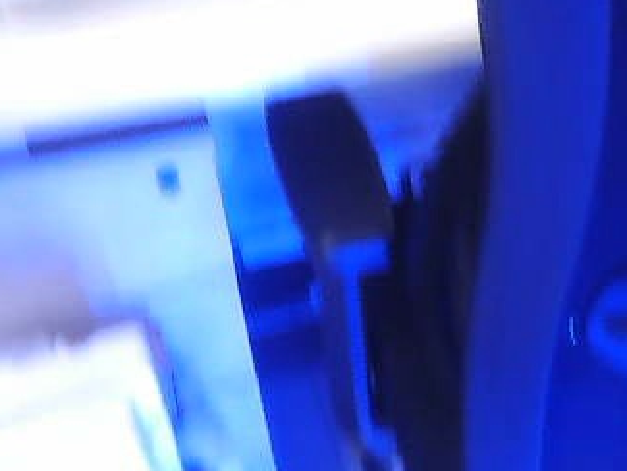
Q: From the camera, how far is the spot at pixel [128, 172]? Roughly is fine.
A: Its depth is about 90 centimetres.
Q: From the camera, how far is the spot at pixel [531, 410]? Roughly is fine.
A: Its depth is about 48 centimetres.
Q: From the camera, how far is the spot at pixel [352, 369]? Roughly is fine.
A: Its depth is about 67 centimetres.
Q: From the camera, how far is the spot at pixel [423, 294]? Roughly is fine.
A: Its depth is about 62 centimetres.
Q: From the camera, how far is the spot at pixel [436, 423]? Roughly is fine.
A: Its depth is about 63 centimetres.
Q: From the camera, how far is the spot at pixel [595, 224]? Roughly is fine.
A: Its depth is about 44 centimetres.
